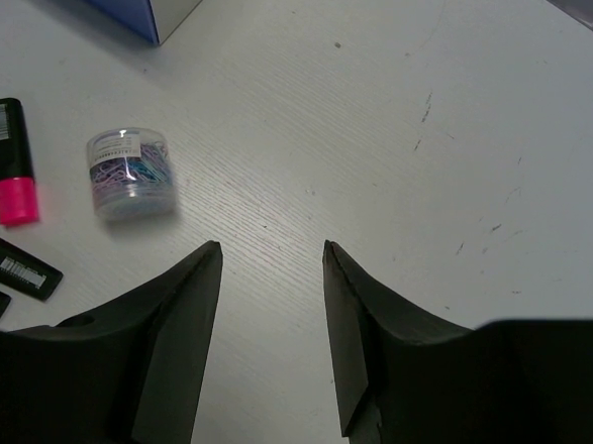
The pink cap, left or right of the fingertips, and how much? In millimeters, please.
Roughly 200 millimeters left for the pink cap.

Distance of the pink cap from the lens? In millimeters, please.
296 millimeters, roughly.

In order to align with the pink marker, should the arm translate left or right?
Pretty sure it's left.

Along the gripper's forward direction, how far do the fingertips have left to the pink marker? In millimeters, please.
Around 126 millimeters forward.

